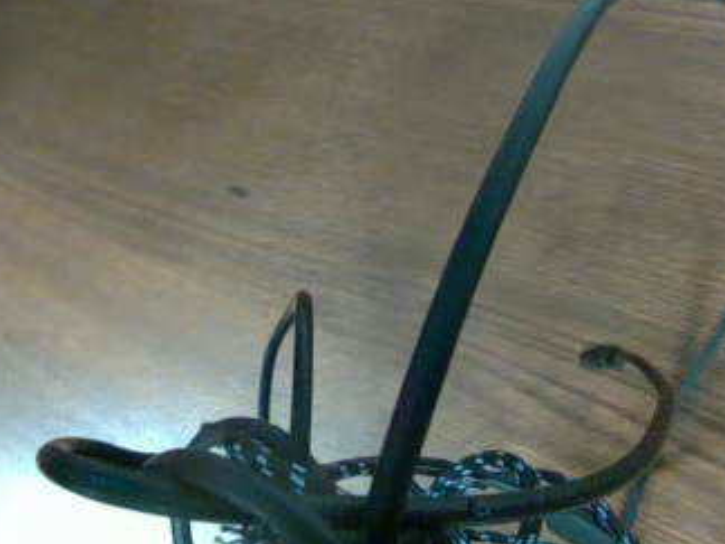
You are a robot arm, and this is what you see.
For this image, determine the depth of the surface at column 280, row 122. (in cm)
38.9
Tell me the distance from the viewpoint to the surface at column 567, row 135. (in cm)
30.5
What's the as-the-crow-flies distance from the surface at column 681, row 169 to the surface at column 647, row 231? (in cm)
2.8
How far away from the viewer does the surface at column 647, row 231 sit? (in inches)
11.0
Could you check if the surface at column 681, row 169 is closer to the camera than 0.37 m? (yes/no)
yes
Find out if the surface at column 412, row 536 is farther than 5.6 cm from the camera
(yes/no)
yes
